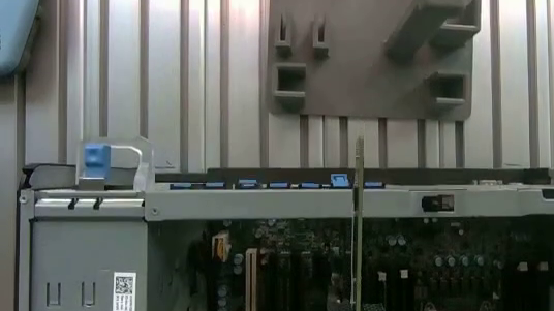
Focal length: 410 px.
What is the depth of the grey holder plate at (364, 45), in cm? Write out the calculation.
Actual size ≈ 20.2 cm
Edges: (270, 9), (479, 16)
Size in pixels = √((479 - 270)² + (16 - 9)²) = 209 px
Depth = focal length · actual size / size in pixels = 410 · 20.2 / 209 = 39.6 cm
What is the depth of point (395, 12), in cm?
41.2
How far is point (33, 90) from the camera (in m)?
0.397
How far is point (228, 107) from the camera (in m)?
0.408
